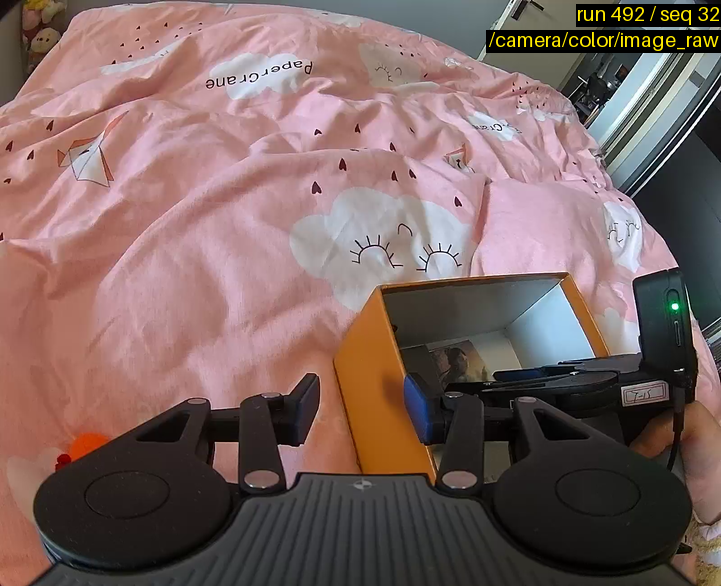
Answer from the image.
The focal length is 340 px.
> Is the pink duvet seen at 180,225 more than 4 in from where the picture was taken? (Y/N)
Y
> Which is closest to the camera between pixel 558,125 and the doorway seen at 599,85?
pixel 558,125
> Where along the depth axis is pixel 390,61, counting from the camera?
approx. 23.0 in
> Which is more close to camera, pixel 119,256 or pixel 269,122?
pixel 119,256
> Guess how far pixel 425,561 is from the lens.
approx. 1.6 in
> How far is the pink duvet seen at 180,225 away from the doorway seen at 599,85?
approx. 172.4 in
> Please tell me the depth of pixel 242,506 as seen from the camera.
approx. 2.1 in
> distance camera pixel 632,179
approx. 52.1 in
